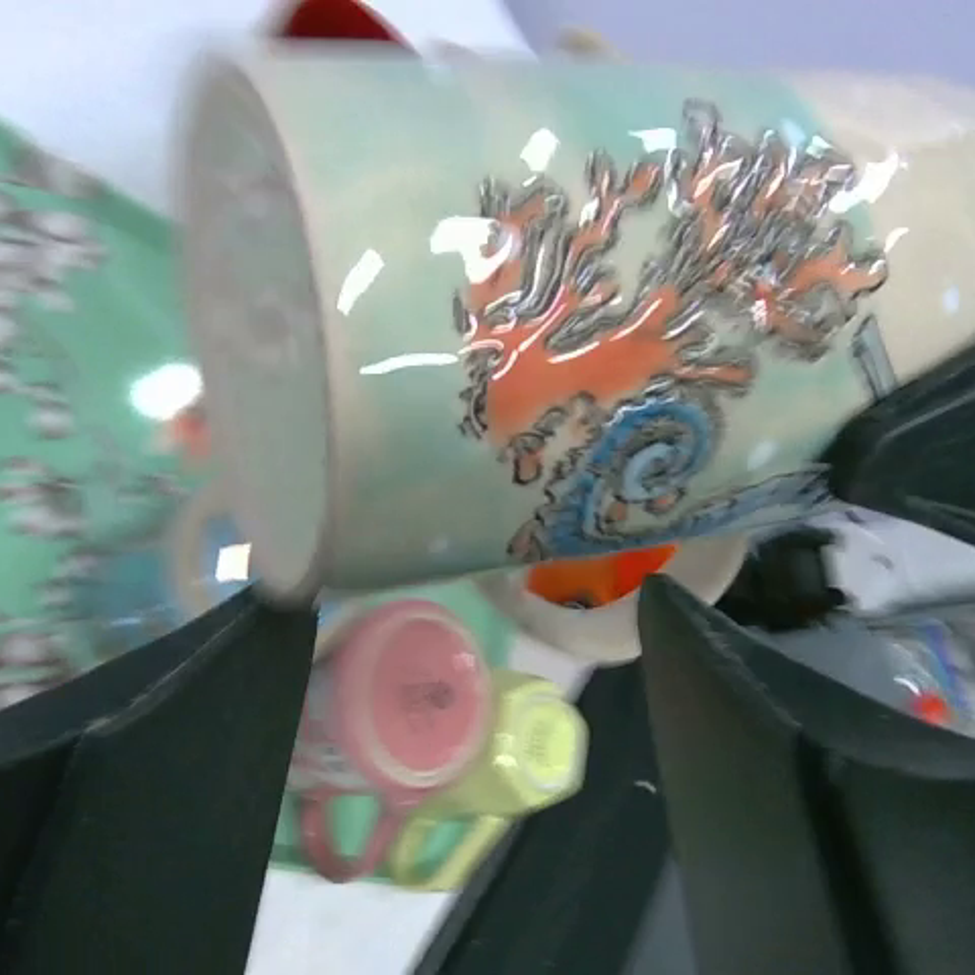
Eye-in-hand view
Can you see if the mug at column 559, row 309 is left of the fingertips? Write 1 for yes and 0 for no.
=> 0
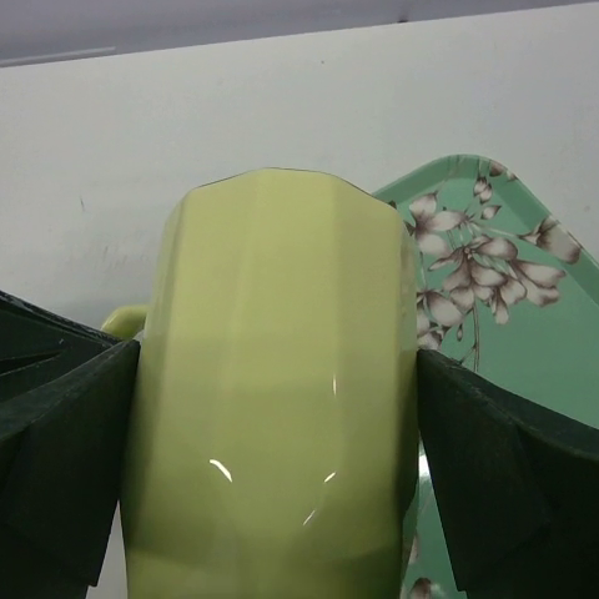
Can you see if the yellow-green handle is left of the fingertips? Write 1 for yes and 0 for no.
=> 1
